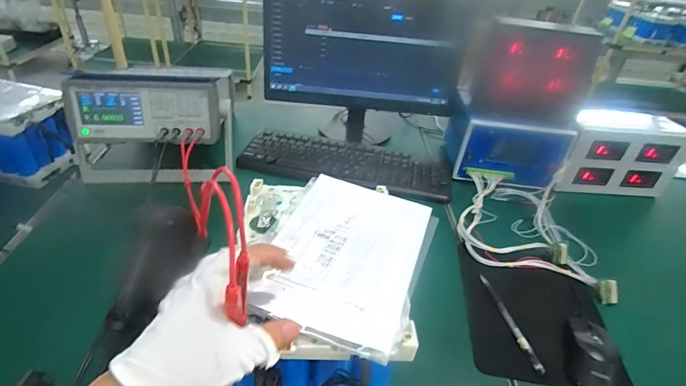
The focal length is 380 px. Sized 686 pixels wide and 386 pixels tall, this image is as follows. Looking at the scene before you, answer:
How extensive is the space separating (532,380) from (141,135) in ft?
2.259

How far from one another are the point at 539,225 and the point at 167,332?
0.646m

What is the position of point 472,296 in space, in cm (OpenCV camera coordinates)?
(19.1, 15.3, 56.7)

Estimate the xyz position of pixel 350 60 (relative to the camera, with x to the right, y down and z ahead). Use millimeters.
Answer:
(17, -288, 832)

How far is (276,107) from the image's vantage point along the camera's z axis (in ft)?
3.350

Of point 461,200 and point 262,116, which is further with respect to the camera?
point 262,116

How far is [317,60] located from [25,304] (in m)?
0.695

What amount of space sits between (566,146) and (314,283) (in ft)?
1.996

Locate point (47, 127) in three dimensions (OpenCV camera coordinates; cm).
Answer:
(-66.8, -14.9, 86.4)

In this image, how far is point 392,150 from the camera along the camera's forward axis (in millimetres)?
845

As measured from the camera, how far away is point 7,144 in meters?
0.824

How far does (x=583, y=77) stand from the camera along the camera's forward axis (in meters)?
0.690

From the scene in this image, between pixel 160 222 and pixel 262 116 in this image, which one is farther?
pixel 262 116

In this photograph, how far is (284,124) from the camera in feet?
3.301

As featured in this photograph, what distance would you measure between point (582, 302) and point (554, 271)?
0.058 m

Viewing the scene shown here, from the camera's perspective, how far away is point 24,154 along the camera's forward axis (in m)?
0.852

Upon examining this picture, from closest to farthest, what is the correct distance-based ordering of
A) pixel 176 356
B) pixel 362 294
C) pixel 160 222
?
1. pixel 176 356
2. pixel 362 294
3. pixel 160 222

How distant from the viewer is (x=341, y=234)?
1.373ft

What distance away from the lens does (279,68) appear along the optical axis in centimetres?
83.8

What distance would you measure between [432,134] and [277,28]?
0.446m

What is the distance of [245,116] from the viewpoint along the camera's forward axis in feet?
3.232

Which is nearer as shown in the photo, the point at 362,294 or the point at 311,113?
the point at 362,294

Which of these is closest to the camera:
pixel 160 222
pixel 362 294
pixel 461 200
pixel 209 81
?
pixel 362 294
